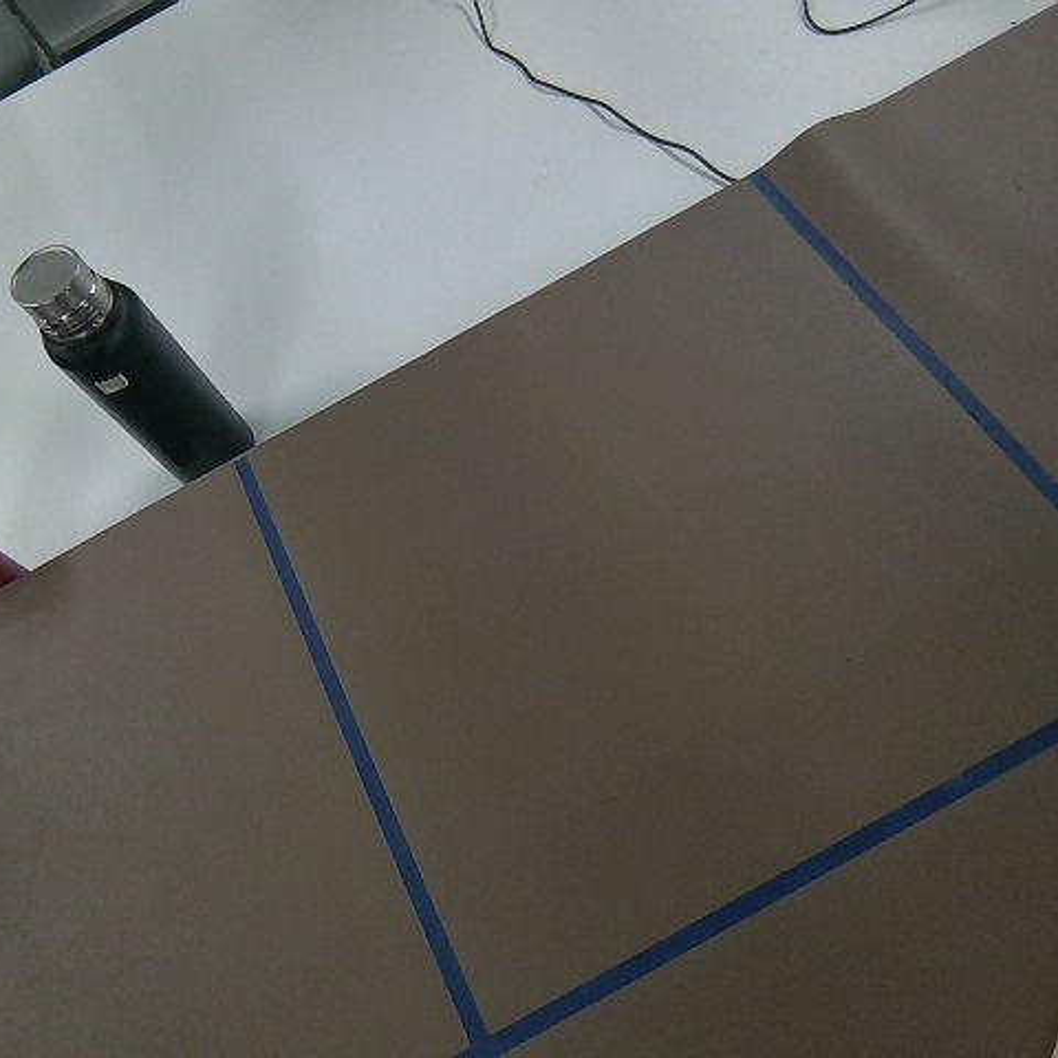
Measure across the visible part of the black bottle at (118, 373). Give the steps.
True size ~ 6.8 cm
Opposite edges: (93, 399), (165, 327)
Size in the image = sqrt((165 - 93)**2 + (399 - 327)**2) = 102 px
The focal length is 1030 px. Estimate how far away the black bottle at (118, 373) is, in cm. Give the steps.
Distance = focal length * true size / size in the image = 1030 * 6.8 / 102 = 68.7 cm
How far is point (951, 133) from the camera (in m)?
0.67
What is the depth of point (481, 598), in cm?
60.5
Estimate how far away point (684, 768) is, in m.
0.54
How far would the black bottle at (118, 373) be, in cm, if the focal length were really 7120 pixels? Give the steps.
Distance = focal length * true size / size in the image = 7120 * 6.8 / 102 = 474.7 cm
